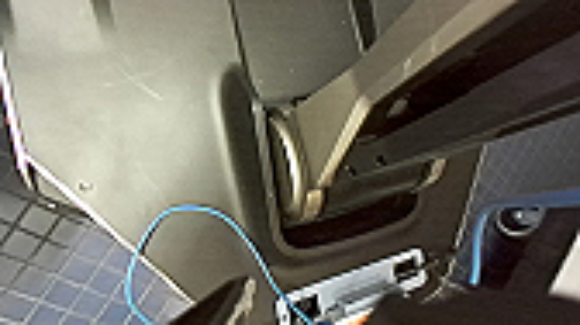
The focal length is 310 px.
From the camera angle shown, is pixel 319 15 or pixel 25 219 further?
pixel 25 219

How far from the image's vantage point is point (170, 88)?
326 mm

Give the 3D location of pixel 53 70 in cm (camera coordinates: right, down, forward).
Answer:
(-22.2, -9.6, 29.3)

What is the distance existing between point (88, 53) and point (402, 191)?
0.354 m

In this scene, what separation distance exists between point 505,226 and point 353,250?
795mm

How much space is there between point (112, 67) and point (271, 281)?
0.279m

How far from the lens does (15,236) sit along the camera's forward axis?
1.810 feet

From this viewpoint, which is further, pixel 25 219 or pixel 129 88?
pixel 25 219

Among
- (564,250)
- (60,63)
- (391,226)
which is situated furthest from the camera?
(564,250)

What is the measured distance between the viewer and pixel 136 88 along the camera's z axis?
1.034 ft

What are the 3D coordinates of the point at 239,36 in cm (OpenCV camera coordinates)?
(-5.6, -16.6, 38.0)

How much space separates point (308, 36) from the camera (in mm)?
417

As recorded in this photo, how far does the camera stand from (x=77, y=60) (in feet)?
0.984

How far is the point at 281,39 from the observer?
0.403 m

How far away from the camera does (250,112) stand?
323mm

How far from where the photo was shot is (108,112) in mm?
307

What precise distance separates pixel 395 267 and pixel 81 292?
58.5cm

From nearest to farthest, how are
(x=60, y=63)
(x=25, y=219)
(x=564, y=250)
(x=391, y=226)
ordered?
(x=60, y=63) → (x=391, y=226) → (x=25, y=219) → (x=564, y=250)

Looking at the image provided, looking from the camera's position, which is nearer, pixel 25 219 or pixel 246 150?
pixel 246 150

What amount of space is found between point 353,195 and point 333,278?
135mm

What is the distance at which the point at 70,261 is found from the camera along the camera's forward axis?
1.926ft

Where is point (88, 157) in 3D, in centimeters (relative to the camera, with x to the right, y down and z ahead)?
(-19.3, -1.3, 30.0)

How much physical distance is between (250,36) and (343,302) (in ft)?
1.149
